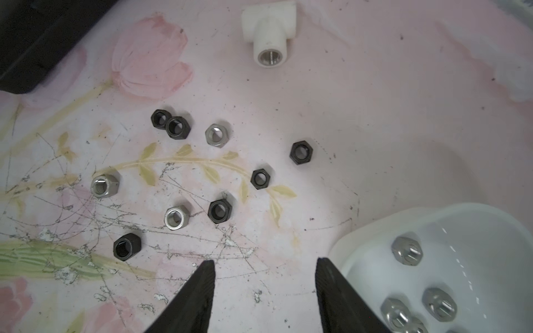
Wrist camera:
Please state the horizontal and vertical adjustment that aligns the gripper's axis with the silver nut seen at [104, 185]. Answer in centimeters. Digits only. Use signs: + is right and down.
[-19.6, 3.6]
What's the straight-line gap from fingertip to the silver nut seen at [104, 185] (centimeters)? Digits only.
23.8
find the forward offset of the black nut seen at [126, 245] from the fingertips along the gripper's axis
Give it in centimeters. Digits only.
9.3
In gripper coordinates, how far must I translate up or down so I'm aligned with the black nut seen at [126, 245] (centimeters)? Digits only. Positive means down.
9.2
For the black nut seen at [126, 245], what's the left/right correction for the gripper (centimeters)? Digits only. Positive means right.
-16.3
